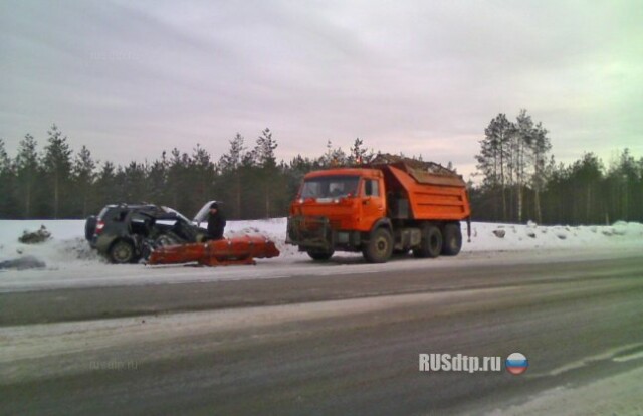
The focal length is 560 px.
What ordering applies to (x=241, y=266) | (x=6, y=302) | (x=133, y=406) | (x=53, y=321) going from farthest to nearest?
(x=241, y=266) → (x=6, y=302) → (x=53, y=321) → (x=133, y=406)

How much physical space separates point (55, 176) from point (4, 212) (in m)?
5.11

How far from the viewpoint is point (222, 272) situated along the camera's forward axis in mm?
13156

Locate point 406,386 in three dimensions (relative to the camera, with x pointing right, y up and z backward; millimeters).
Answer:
(775, -1628, -5109)

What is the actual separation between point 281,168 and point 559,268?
44932 mm

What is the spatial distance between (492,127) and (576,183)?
17.9 meters

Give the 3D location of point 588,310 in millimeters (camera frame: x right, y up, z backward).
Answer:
(4219, -1629, -8852)

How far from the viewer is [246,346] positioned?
6.21 m

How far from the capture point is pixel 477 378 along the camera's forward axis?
5.49 metres

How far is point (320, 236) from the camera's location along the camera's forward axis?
1666 centimetres

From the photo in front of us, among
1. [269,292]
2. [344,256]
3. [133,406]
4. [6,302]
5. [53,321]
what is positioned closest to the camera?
[133,406]

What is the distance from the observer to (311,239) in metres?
16.8

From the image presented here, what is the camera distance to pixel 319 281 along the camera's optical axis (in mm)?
11727

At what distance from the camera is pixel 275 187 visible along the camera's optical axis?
49.5 meters

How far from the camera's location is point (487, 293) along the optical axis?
10.4 meters

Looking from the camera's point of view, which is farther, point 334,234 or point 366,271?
point 334,234

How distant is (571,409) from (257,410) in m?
2.65

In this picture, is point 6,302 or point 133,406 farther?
point 6,302

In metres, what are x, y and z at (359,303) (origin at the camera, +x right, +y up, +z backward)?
(0.60, -1.54, -8.97)

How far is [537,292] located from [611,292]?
158 centimetres

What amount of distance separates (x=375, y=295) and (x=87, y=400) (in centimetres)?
603

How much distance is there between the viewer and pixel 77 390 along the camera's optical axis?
4.72 m

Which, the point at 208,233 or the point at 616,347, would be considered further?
the point at 208,233
